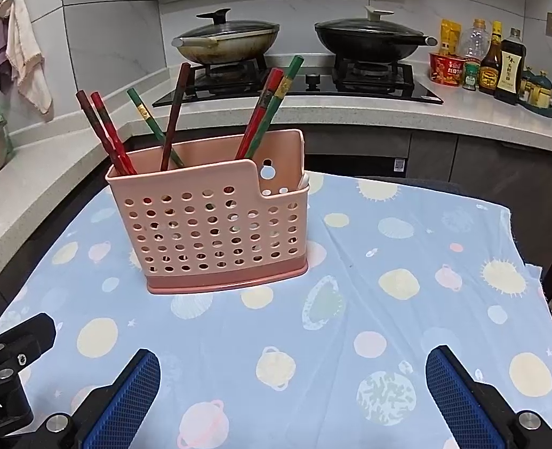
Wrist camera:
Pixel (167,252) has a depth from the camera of 32.0 cm.
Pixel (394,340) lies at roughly 28.1 cm from the camera.
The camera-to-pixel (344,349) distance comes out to 27.9 cm.
